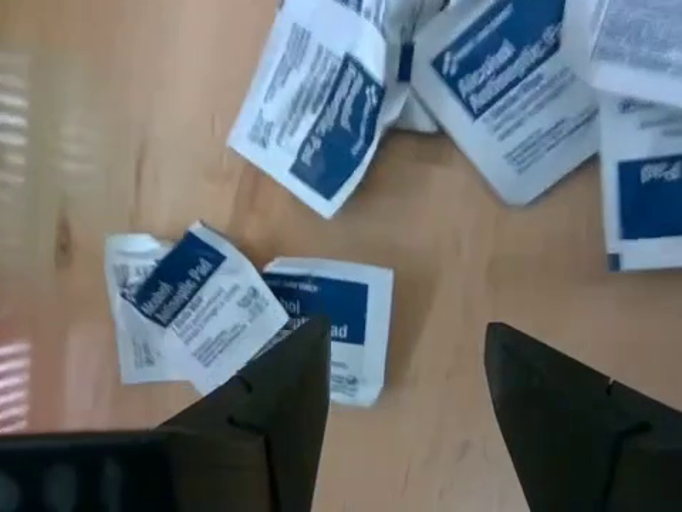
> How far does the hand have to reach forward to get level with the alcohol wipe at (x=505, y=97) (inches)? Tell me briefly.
1.0 in in the pointing direction.
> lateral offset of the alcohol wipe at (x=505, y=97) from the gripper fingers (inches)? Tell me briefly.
0.9 in right, approximately.
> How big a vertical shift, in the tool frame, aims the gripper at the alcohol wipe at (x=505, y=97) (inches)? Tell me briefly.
A correction of 2.1 in up.
